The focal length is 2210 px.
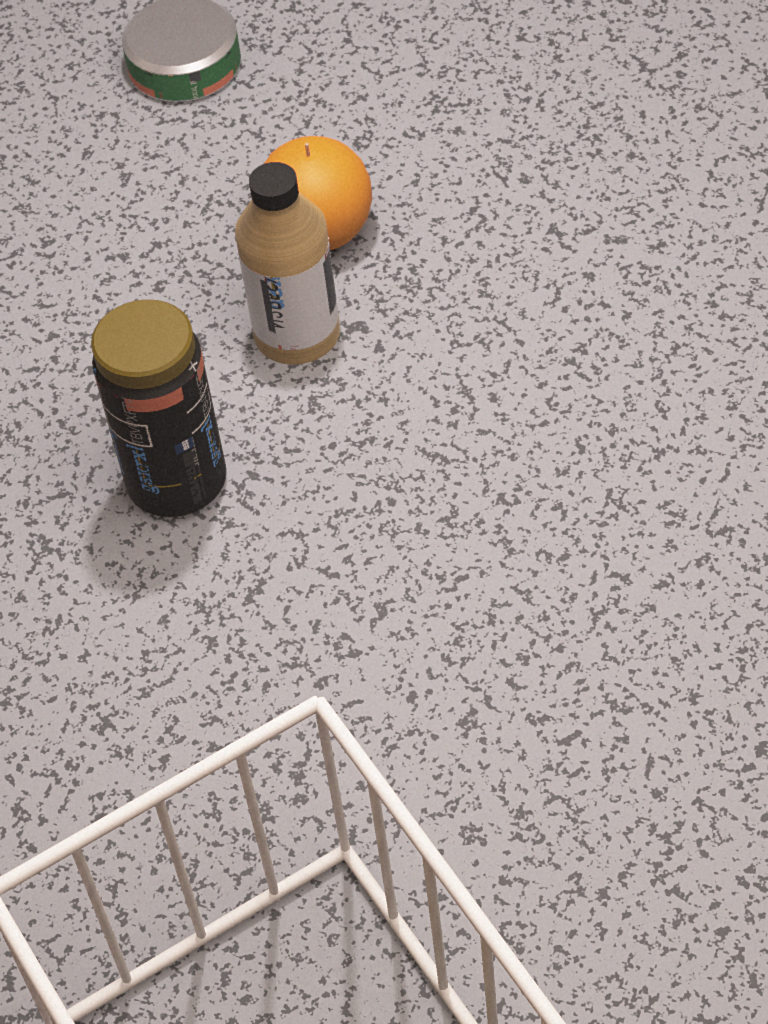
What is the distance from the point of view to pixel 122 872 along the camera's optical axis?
125.4 cm

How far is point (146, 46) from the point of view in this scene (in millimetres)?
1615

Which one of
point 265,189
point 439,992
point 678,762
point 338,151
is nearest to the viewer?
point 439,992

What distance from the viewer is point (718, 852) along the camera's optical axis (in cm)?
123.4

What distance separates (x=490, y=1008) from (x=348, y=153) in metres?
0.630

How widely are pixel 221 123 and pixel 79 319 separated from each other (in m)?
0.205

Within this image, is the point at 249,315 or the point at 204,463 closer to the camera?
the point at 204,463

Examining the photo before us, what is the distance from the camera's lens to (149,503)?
1.387 metres

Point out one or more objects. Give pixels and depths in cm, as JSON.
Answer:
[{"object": "can", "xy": [181, 49], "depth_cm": 161.0}]

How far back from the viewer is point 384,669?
132.2cm

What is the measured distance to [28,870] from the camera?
3.508 feet

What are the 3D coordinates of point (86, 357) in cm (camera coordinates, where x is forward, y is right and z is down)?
(148.7, -20.0, -10.4)

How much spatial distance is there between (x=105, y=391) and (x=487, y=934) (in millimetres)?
442

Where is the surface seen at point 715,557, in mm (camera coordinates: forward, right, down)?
(1353, 203, 28)

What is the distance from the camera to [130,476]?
1374mm

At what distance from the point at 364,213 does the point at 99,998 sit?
1.875 feet

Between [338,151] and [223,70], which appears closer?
[338,151]

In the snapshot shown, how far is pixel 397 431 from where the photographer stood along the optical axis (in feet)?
4.689
